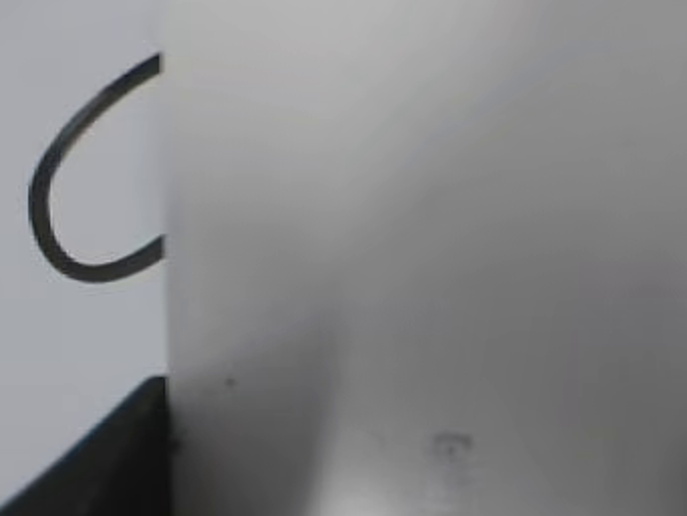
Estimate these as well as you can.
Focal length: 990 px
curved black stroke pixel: column 41, row 198
